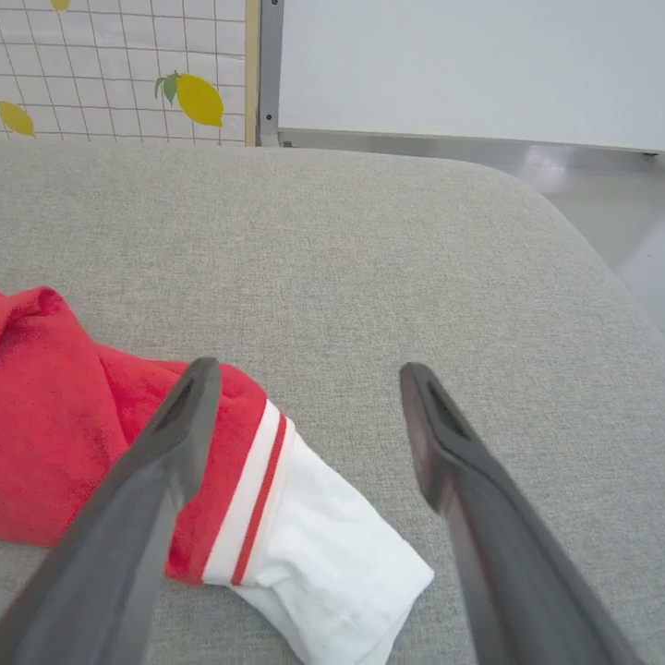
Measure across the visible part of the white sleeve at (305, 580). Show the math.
True size: about 5.6 cm
Opposite edges: (270, 623), (369, 504)
Size in the image = sqrt((369 - 270)^2 + (623 - 504)^2) = 155 px
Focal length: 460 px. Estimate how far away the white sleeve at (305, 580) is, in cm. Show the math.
Depth = focal length * true size / size in the image = 460 * 5.6 / 155 = 16.6 cm
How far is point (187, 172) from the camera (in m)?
0.36
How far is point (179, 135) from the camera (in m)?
0.87
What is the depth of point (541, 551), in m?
0.06
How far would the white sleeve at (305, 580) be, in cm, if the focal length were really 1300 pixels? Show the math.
Depth = focal length * true size / size in the image = 1300 * 5.6 / 155 = 47.0 cm
